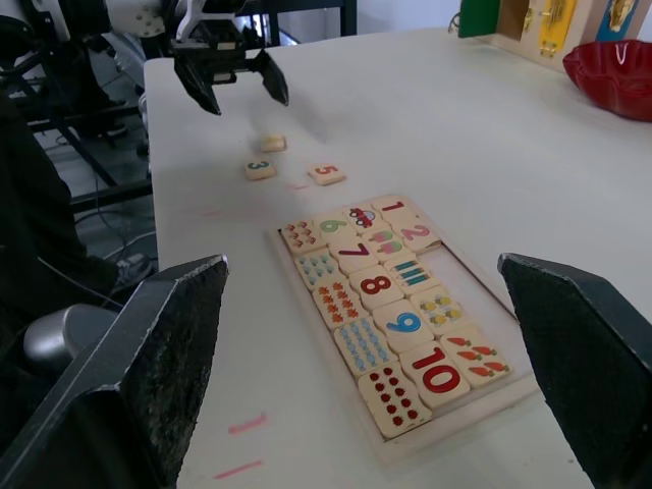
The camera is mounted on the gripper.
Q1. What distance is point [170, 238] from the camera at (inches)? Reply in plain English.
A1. From the viewpoint of this photo, point [170, 238] is 13.1 inches away.

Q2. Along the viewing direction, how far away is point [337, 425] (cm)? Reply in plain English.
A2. From the viewpoint of this photo, point [337, 425] is 20.7 centimetres away.

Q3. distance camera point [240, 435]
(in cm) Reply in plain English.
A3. Along the camera's viewing axis, point [240, 435] is 20.6 centimetres out.

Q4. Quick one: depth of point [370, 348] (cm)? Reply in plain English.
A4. Along the camera's viewing axis, point [370, 348] is 23.6 centimetres out.

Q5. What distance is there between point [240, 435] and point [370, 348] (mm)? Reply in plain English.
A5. Measured in 3D, the distance from point [240, 435] to point [370, 348] is 86 millimetres.

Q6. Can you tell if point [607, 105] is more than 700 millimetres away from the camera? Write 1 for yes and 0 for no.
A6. 0

